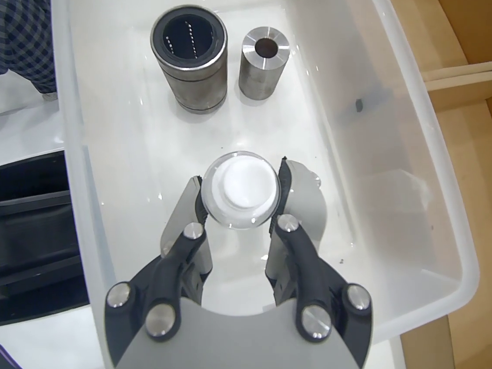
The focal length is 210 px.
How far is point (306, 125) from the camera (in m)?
0.212
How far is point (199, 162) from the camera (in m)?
0.200
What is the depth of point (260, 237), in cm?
19.7
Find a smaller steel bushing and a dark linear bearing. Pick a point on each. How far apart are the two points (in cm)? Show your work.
Smaller steel bushing: pixel (264, 62), depth ≈ 16.0 cm
Dark linear bearing: pixel (191, 60), depth ≈ 13.7 cm
Offset across the image ≈ 5.2 cm
Depth offset = 16.0 − 13.7 = 2.3 cm
Total distance = √(offset across the image² + depth offset²) = √(5.2² + 2.3²) = 5.7 cm
